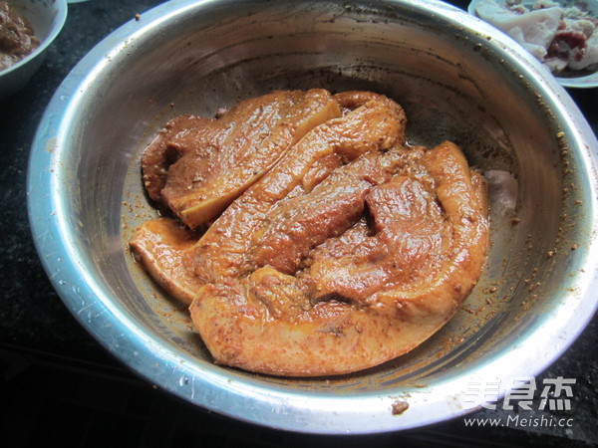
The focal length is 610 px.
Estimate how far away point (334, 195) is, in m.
0.28
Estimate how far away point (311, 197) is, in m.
0.28
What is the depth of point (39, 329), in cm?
28.1
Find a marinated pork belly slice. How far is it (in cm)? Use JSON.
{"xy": [331, 250], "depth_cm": 27.1}
